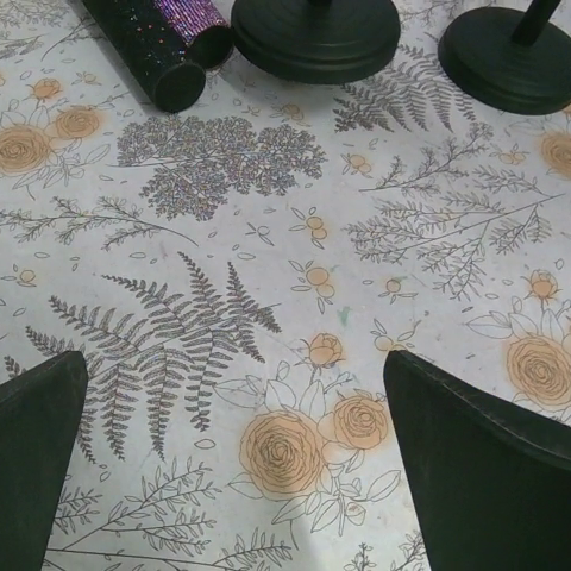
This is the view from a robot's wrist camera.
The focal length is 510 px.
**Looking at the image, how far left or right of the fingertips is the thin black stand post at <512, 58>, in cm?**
19.7 cm right

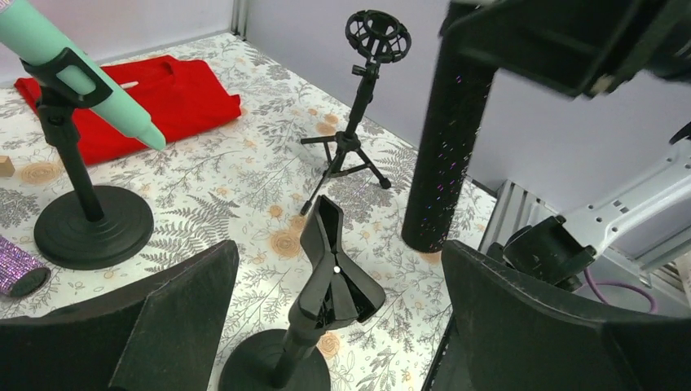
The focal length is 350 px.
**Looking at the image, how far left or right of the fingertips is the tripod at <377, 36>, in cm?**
4.3 cm right

